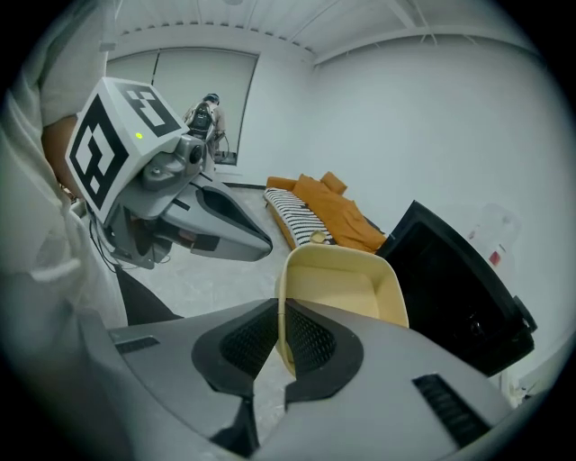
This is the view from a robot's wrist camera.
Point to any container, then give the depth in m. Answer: <346, 289>, 0.152 m
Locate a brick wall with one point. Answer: not in this picture
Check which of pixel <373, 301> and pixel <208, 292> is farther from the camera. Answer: pixel <208, 292>
